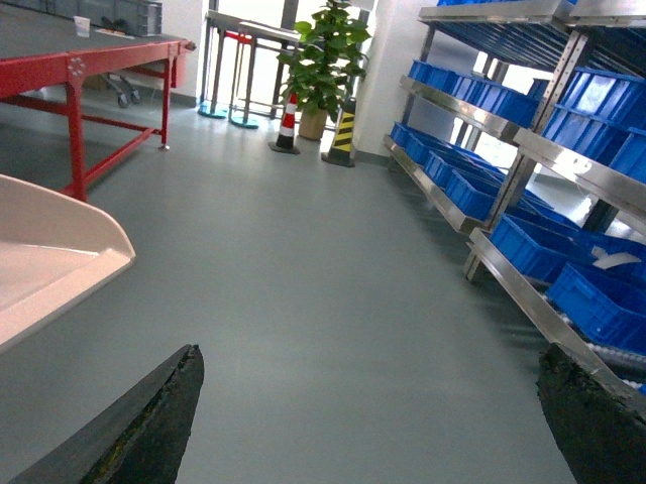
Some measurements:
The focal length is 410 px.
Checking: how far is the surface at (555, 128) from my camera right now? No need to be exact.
The surface at (555, 128) is at a depth of 6 feet.

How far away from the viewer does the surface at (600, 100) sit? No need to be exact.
From the viewpoint of this photo, the surface at (600, 100) is 5 feet away.

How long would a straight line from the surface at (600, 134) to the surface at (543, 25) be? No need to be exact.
The distance of the surface at (600, 134) from the surface at (543, 25) is about 3 feet.

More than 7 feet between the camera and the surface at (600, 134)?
no

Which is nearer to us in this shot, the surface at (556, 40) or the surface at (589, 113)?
Of the surface at (556, 40) and the surface at (589, 113), nearest the camera position is the surface at (589, 113).

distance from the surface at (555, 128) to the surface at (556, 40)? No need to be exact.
The estimated distance from the surface at (556, 40) to the surface at (555, 128) is 3 feet.

